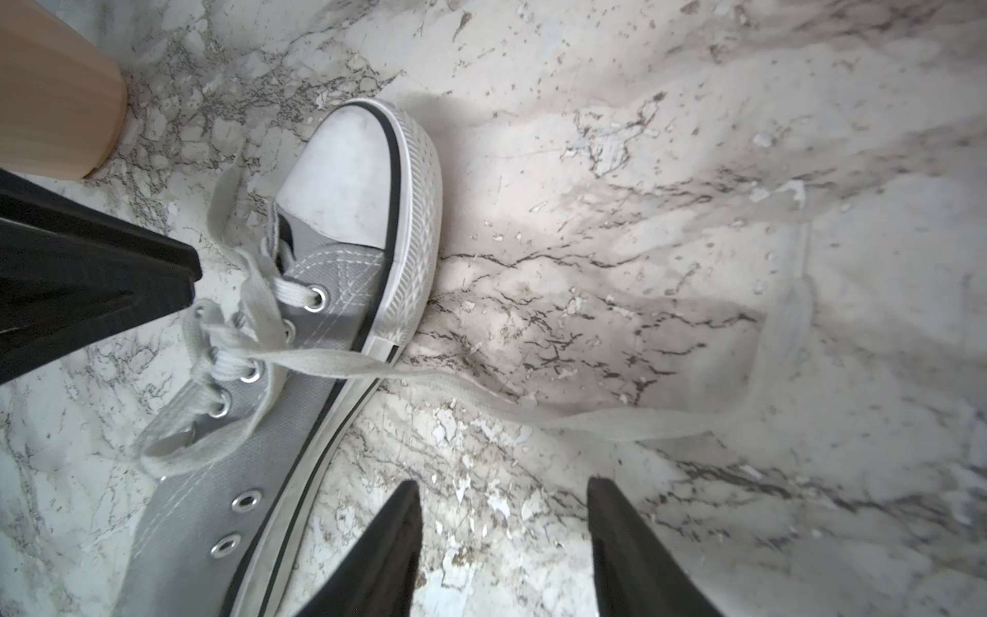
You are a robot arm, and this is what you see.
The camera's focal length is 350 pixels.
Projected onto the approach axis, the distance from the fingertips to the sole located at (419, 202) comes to 3.0 in.
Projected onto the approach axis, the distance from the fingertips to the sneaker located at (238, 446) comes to 0.8 in.
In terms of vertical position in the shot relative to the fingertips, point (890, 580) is further down.
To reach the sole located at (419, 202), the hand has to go left.
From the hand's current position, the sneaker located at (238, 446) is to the left.
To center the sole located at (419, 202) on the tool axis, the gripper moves 1.2 in to the left and 2.4 in up.
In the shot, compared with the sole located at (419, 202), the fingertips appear lower.
